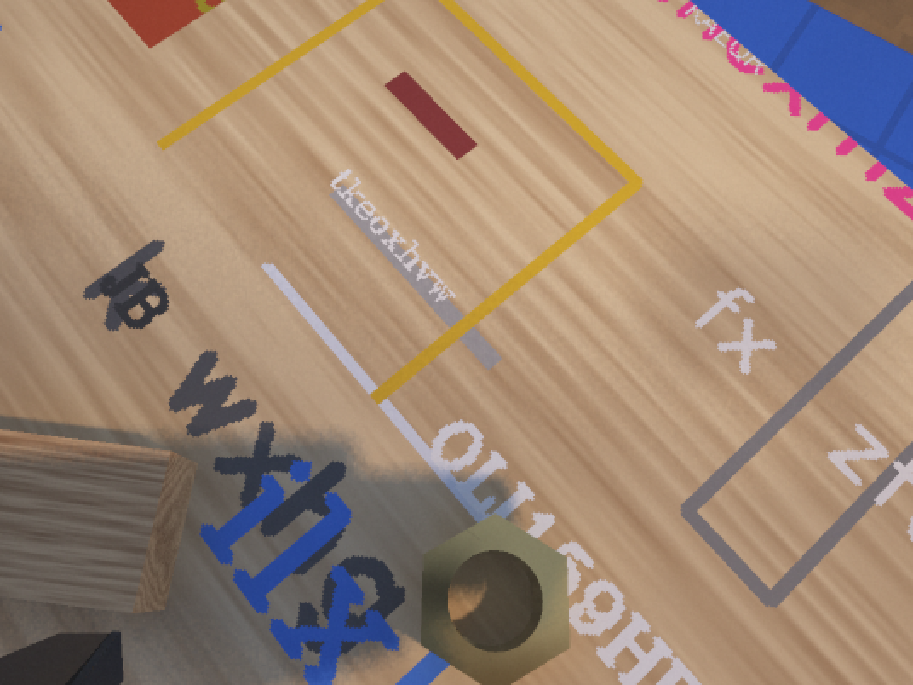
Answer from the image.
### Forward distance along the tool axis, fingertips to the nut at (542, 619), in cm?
6.2 centimetres

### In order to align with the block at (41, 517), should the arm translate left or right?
Left

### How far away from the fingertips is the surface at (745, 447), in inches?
4.6 inches

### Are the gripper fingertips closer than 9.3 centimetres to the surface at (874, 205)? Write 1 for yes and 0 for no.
0

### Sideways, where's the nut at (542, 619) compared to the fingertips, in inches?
Right by 0.4 inches

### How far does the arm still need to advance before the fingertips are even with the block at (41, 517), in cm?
6.7 centimetres

